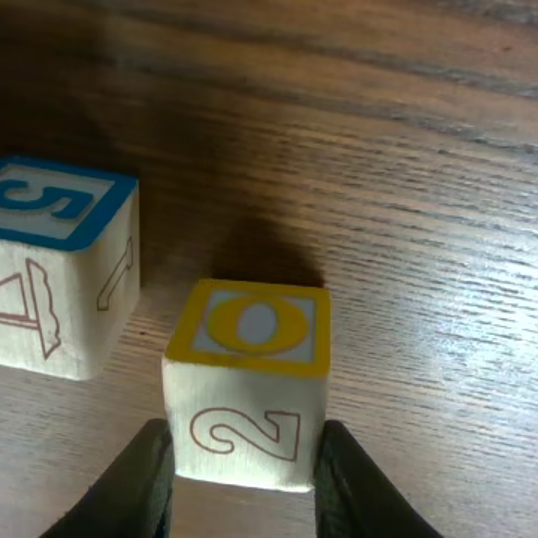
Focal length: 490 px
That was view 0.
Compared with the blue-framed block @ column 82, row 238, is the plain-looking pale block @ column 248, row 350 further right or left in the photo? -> right
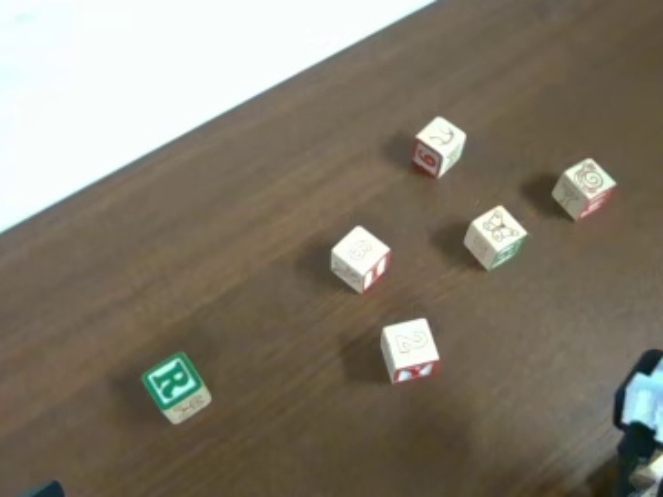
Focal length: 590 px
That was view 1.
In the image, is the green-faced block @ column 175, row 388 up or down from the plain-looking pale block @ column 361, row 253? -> down
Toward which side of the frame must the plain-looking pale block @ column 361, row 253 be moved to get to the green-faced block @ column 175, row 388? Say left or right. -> left
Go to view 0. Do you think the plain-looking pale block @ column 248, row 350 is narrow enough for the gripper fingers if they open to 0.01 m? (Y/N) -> N
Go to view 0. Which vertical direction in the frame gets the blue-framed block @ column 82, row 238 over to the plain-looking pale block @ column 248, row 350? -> down
